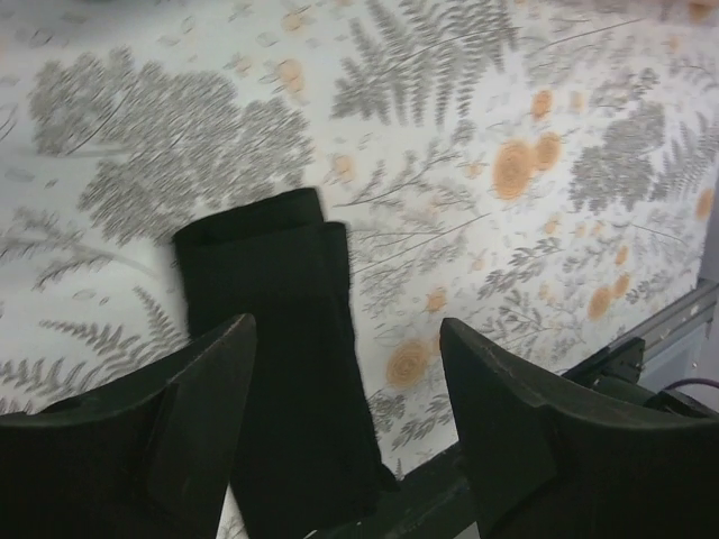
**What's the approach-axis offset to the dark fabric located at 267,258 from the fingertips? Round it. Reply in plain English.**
Counting only the direction the gripper points, the dark fabric located at 267,258 is ahead of the jaw tips by 8 cm.

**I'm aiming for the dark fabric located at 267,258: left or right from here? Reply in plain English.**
For alignment with the dark fabric located at 267,258, the direction of travel is left.

